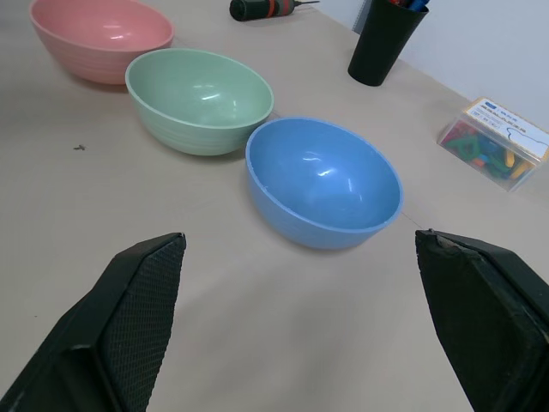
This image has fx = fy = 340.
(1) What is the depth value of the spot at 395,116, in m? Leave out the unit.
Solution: 0.491
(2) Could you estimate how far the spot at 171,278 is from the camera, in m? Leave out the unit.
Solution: 0.092
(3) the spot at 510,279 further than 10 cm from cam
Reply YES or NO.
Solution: NO
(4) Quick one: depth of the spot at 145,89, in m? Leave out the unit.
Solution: 0.309
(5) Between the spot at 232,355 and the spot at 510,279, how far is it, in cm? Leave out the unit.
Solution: 17.8
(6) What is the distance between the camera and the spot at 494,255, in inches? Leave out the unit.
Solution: 2.9
